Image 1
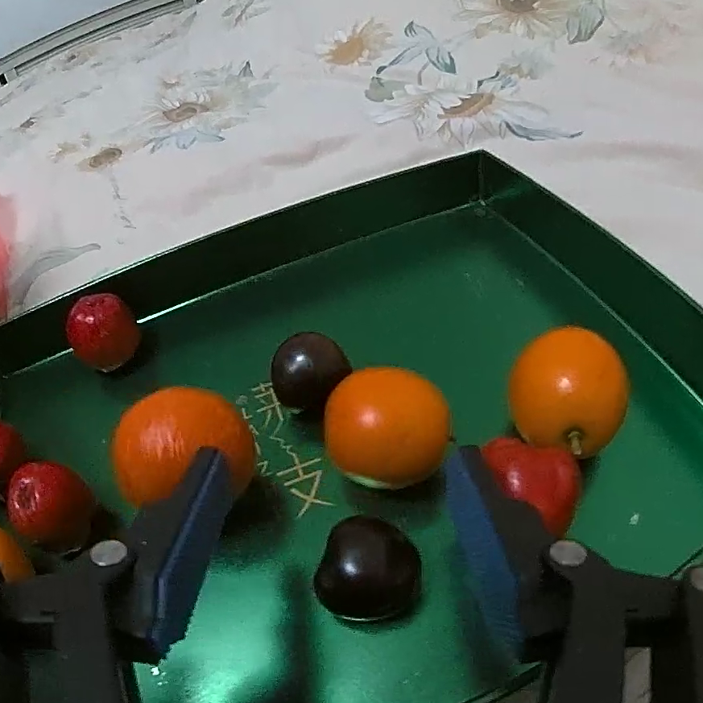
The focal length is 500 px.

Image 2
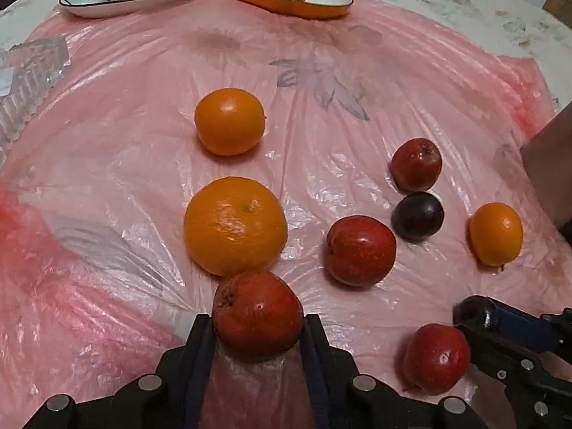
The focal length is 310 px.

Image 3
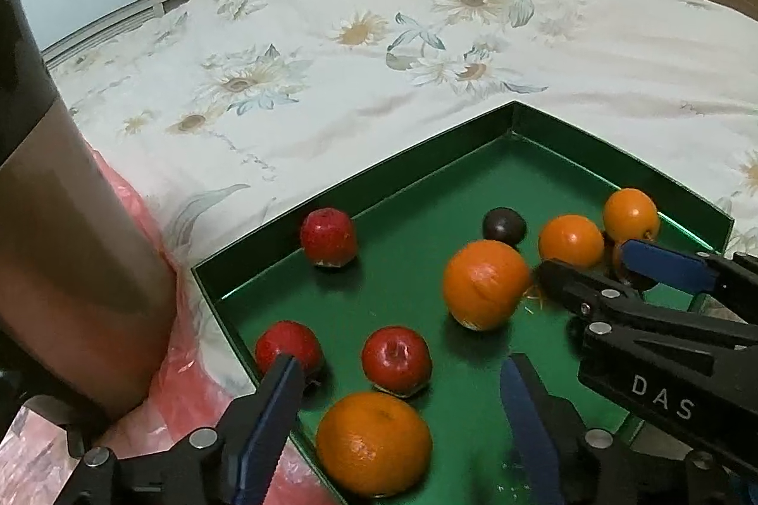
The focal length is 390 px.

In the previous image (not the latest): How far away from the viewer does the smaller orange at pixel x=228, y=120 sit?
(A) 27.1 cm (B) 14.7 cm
(B) 14.7 cm

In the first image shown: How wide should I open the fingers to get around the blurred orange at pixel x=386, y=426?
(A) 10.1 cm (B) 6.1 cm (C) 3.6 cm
(C) 3.6 cm

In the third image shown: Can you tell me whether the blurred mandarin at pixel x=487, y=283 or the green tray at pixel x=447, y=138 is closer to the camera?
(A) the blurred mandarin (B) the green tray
(A) the blurred mandarin

